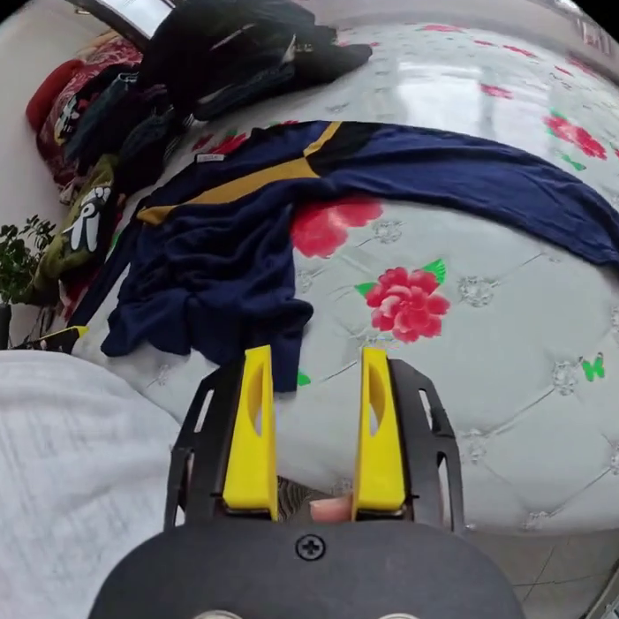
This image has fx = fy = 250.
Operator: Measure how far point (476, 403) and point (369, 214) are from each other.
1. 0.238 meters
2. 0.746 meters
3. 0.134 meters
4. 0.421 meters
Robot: 1.
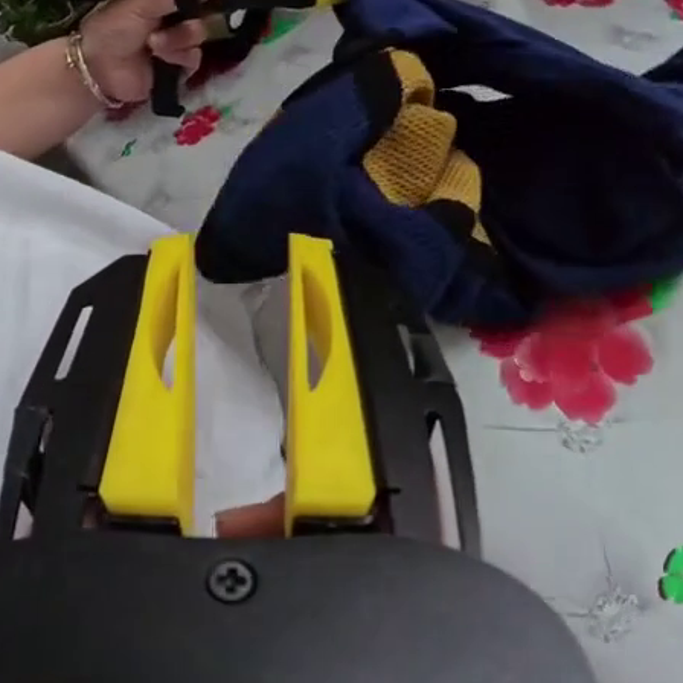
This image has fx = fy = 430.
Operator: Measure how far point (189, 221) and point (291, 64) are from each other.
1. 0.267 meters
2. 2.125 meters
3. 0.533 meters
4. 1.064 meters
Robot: 1.
